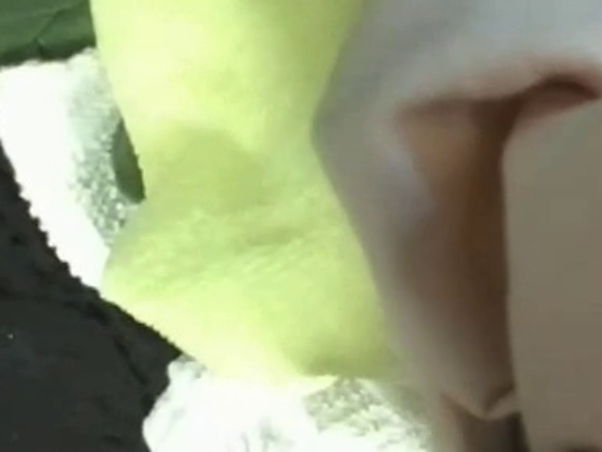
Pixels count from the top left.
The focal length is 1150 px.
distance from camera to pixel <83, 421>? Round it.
About 37 cm from the camera.
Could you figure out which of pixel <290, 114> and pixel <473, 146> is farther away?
That's pixel <290, 114>.
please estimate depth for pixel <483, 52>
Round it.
Looks like 14 cm.
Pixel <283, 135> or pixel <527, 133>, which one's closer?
Pixel <527, 133> is nearer.
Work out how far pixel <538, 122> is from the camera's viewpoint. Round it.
It's 14 cm away.
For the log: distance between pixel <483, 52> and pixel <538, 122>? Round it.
The distance is about 1 cm.
